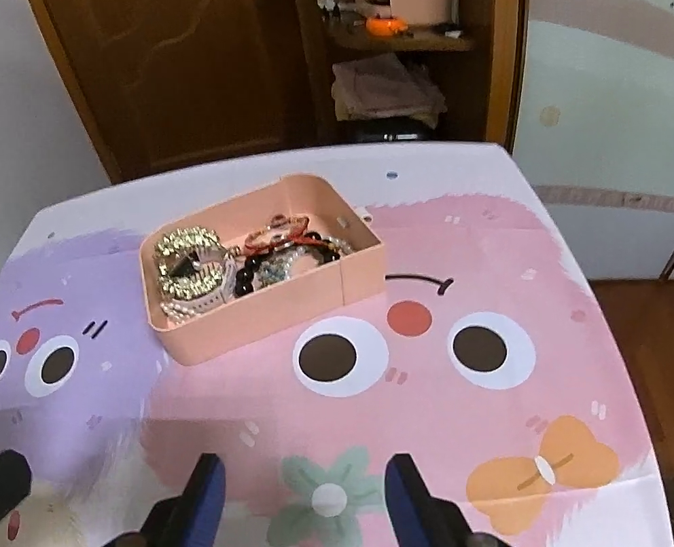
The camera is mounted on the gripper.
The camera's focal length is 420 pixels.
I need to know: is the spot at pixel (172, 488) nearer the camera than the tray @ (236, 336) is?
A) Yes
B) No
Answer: A) Yes
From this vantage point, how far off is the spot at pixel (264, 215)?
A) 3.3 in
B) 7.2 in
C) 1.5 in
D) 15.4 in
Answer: D) 15.4 in
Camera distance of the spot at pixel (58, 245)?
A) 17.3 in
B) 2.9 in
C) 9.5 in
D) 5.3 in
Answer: A) 17.3 in
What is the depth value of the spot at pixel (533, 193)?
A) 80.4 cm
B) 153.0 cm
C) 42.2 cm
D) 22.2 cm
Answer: C) 42.2 cm
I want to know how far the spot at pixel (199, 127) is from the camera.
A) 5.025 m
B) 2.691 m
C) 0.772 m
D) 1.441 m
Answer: D) 1.441 m
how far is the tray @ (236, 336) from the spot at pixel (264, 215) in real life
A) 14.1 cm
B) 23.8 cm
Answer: A) 14.1 cm
